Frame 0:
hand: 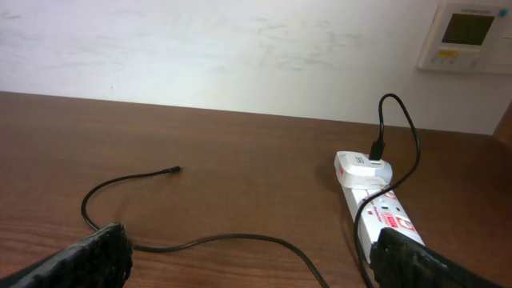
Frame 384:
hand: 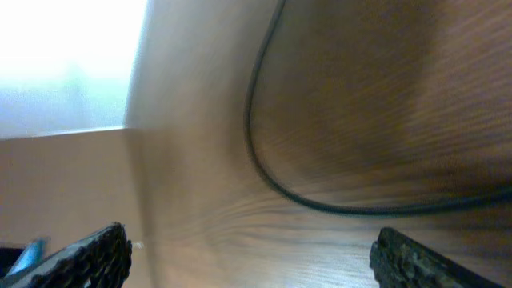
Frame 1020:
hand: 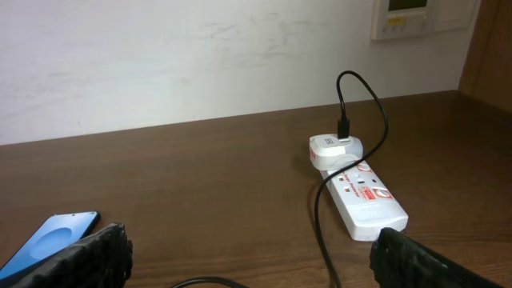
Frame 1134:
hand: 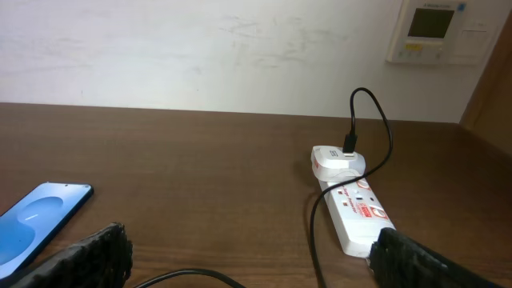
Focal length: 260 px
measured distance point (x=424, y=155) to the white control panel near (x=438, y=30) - 10.2 inches
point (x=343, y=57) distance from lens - 22.1 inches
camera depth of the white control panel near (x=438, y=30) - 20.6 inches
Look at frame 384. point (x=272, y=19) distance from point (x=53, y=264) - 6.8 inches
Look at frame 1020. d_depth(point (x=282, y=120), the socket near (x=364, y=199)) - 10.6 inches
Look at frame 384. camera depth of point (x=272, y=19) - 7.0 inches
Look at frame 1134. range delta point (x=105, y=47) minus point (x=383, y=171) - 3.8 inches
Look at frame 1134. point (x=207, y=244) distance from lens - 11.5 inches
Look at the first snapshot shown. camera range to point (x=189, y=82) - 23.3 inches
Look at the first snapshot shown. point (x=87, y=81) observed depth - 23.8 inches
